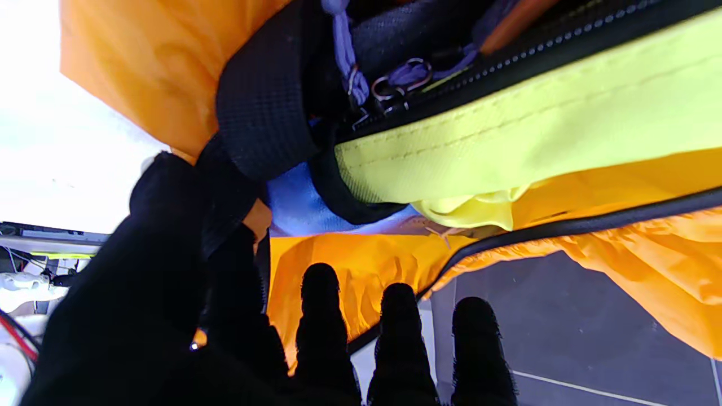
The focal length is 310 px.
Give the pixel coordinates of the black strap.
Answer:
[265,107]

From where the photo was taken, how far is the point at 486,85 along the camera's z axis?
80 mm
